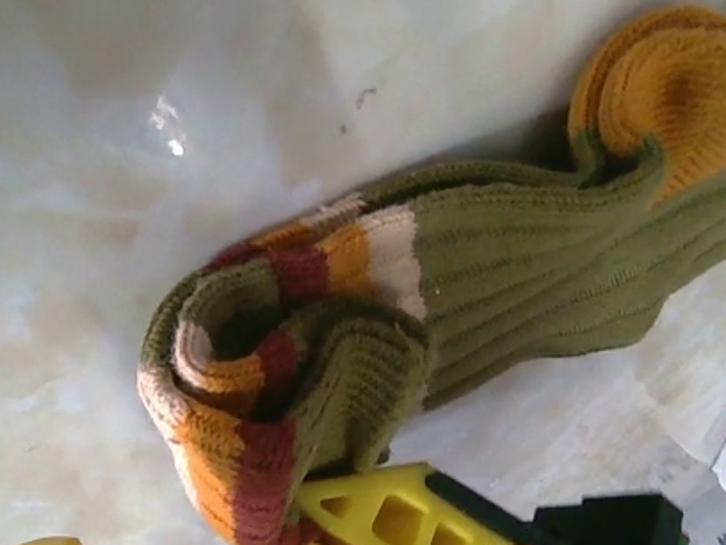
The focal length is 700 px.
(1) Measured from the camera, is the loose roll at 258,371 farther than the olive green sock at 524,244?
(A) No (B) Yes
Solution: A
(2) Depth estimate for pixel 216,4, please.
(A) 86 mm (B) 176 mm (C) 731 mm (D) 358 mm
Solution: A
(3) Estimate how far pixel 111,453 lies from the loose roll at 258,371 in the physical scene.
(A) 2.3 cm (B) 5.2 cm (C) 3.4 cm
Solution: B
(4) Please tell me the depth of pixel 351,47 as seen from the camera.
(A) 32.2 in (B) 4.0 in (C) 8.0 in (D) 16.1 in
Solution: B
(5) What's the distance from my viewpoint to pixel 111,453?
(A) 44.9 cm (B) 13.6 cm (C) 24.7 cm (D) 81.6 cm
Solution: B
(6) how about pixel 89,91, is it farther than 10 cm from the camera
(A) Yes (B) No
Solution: B
